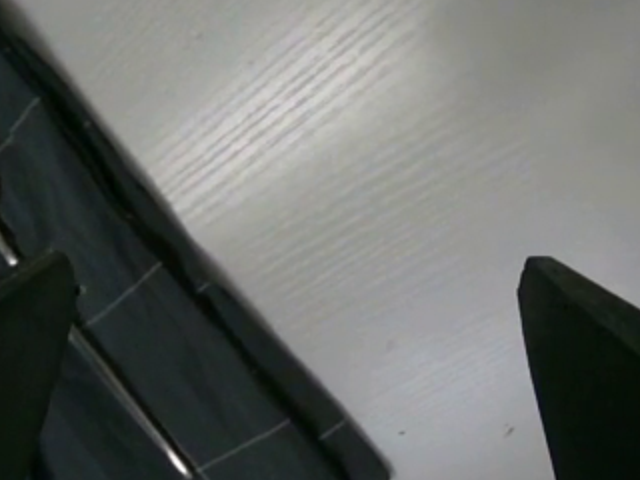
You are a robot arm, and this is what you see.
The real-world distance between the spot at pixel column 491, row 93 and the spot at pixel column 597, row 165 is approximately 4.7 centimetres.
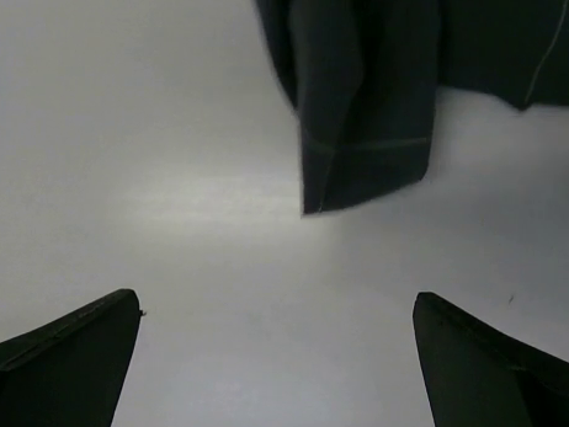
The real-world distance between the spot at pixel column 532, row 100 and the spot at pixel column 242, row 67 is approximately 19.6 centimetres.
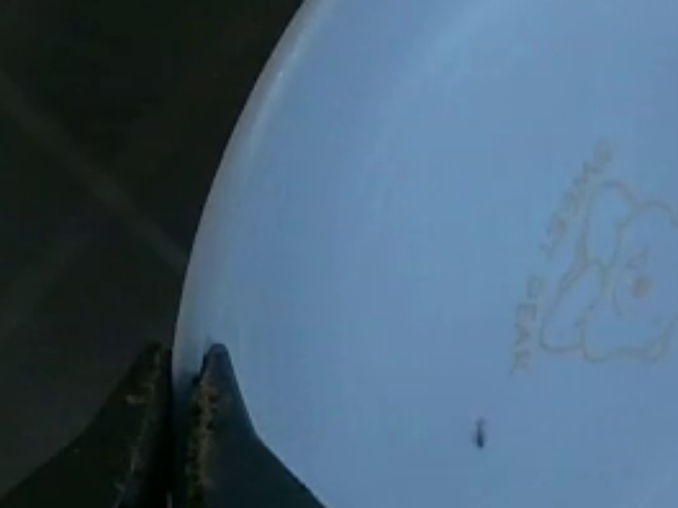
The real-world distance between the spot at pixel column 247, row 44 and the spot at pixel column 96, row 383 is approximately 11.9 centimetres.
